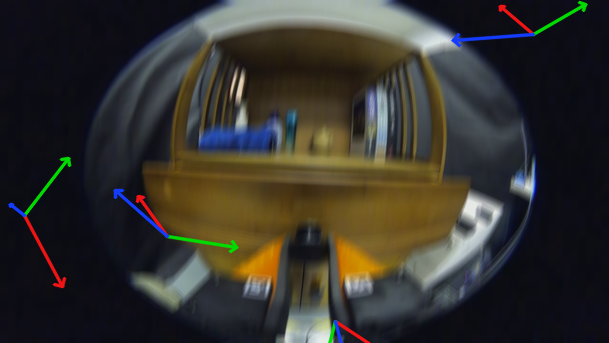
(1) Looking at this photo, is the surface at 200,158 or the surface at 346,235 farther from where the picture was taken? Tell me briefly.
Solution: It's the surface at 200,158.
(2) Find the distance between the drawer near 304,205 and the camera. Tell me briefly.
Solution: Estimated at 15.2 cm.
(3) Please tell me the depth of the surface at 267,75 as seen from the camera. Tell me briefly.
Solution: Looks like 48.8 cm.
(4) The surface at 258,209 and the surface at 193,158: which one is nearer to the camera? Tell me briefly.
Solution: The surface at 258,209, by the look of it.
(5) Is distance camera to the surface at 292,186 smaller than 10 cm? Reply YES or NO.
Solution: NO
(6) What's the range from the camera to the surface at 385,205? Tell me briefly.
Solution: I'd estimate 15.3 cm.
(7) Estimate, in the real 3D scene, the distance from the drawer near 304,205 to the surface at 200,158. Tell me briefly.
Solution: Straight line: 21.9 cm.
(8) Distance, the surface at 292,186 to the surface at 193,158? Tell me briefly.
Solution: Around 22.0 cm.
